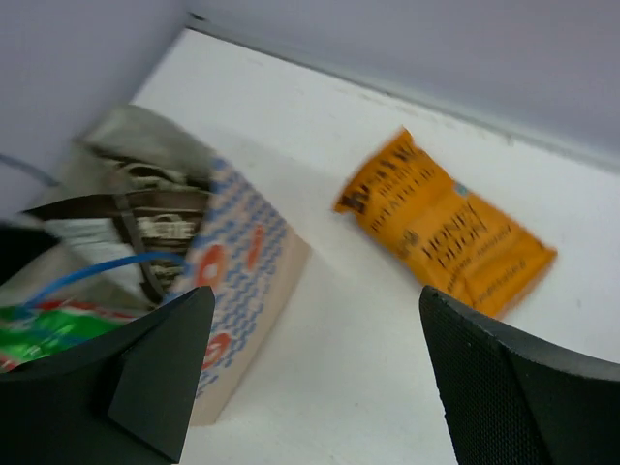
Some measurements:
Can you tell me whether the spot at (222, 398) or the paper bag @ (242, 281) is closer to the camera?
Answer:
The paper bag @ (242, 281).
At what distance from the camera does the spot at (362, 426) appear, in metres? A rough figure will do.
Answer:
0.47 metres.
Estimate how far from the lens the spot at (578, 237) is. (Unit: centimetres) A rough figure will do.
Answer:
49 centimetres.
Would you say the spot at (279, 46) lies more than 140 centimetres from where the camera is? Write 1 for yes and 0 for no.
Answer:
0
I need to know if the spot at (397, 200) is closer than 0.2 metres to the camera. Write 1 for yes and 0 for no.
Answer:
0
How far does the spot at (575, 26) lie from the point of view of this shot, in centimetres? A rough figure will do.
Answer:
40 centimetres.
